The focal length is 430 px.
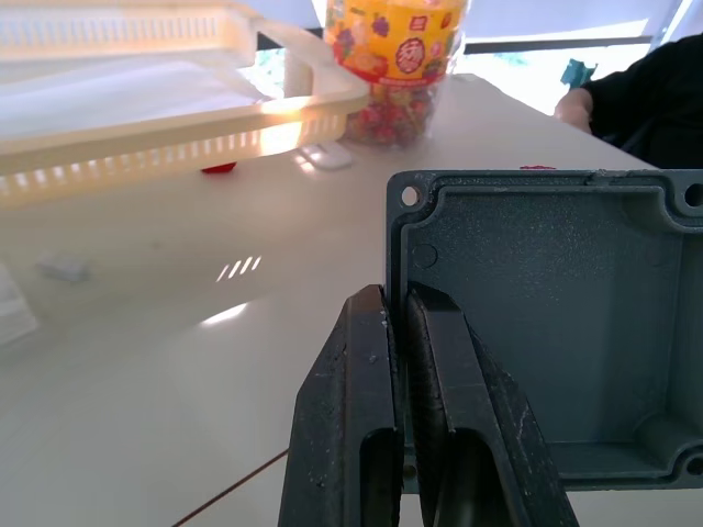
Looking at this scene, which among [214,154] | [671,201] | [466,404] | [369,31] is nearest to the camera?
[466,404]

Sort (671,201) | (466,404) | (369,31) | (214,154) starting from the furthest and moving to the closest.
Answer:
(369,31) → (214,154) → (671,201) → (466,404)

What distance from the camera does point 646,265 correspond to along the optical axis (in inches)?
4.04

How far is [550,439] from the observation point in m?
0.107

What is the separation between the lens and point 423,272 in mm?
101

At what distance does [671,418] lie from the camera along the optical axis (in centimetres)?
10.3

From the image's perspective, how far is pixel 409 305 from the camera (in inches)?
3.52

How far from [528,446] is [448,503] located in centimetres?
1.5

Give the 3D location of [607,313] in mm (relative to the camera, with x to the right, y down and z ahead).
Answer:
(62, 13, 105)

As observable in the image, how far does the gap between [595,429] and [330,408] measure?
81 millimetres

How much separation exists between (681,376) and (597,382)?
0.063 ft

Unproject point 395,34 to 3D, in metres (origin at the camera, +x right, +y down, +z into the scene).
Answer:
(0.042, -0.228, 0.432)

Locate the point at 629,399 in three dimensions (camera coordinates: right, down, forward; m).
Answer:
(0.068, 0.034, 0.106)

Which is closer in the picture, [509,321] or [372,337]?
[372,337]

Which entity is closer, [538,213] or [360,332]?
[360,332]

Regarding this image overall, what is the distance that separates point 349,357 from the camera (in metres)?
0.068

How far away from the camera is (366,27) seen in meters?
0.433

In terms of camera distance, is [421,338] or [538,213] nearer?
[421,338]

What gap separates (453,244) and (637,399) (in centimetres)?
6.1

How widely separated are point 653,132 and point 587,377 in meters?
0.988

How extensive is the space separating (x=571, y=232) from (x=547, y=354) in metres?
0.030

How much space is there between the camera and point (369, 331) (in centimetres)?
7.4

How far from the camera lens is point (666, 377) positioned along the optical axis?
0.105 metres
